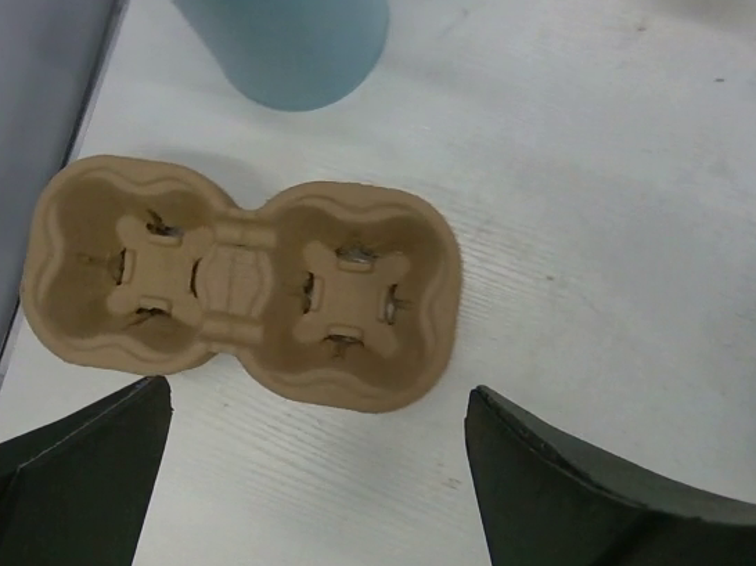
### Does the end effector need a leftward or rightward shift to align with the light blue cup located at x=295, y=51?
left

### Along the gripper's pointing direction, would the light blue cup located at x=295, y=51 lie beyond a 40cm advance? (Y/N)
N

